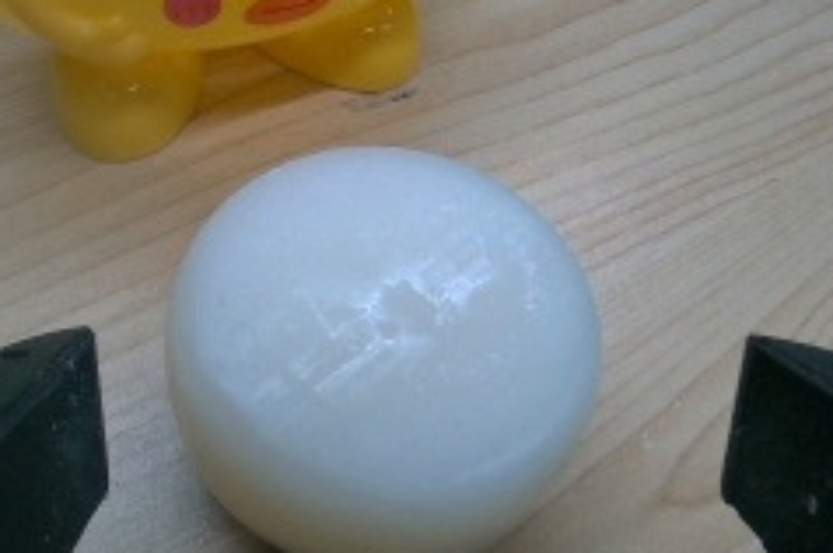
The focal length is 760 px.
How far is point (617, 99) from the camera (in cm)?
18.9
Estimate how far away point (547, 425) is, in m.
0.10
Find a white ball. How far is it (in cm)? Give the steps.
Location: (386, 348)
Endpoints: (166, 360), (600, 360)
Size in the image = 600 - 166 = 434 px
Real size ≈ 6.2 cm
Depth = focal length * real size / size in the image = 760 * 6.2 / 434 = 10.9 cm
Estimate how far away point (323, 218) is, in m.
0.11
